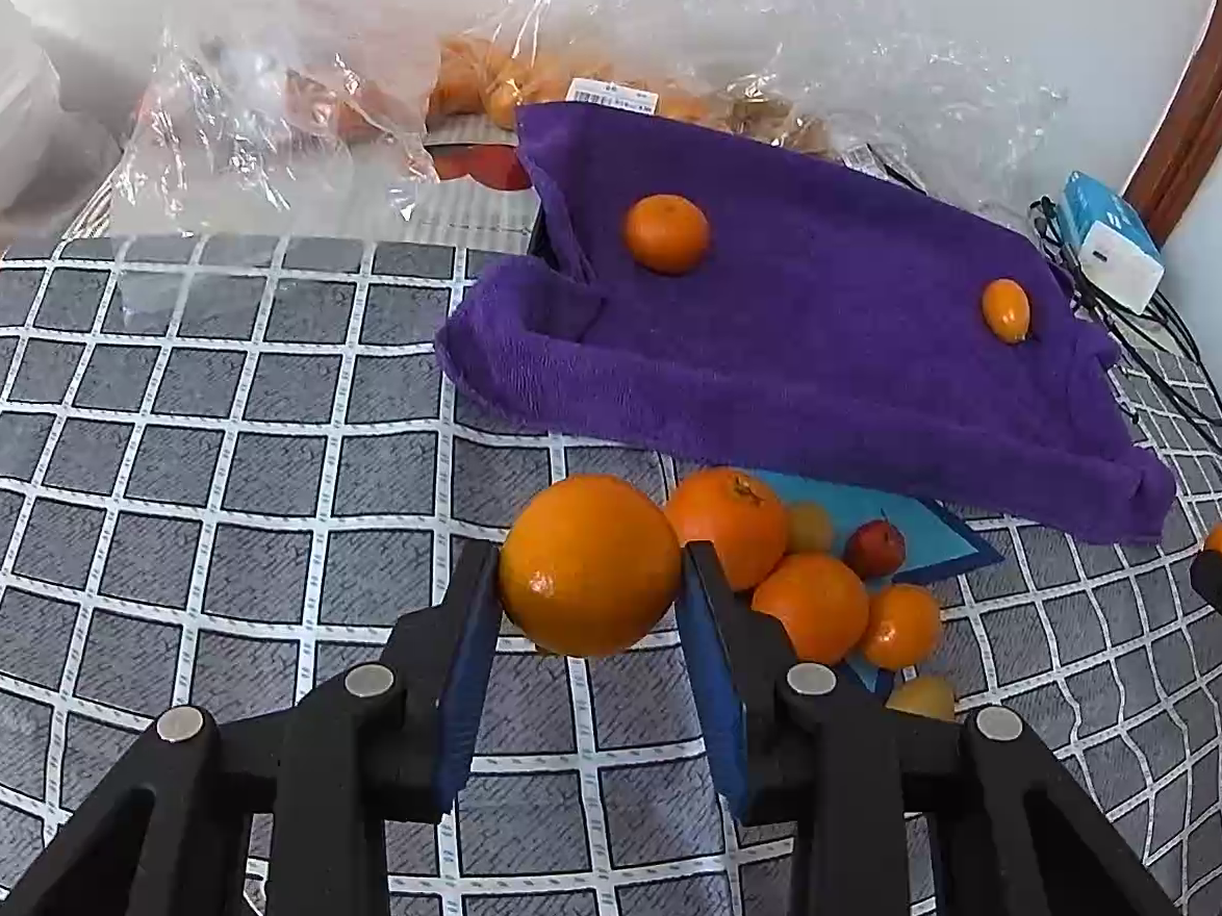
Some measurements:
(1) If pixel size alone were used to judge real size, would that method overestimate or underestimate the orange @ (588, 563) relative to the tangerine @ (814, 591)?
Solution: overestimate
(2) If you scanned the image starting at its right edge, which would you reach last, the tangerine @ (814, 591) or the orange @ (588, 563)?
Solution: the orange
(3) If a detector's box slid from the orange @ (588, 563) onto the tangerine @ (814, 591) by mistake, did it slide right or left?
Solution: right
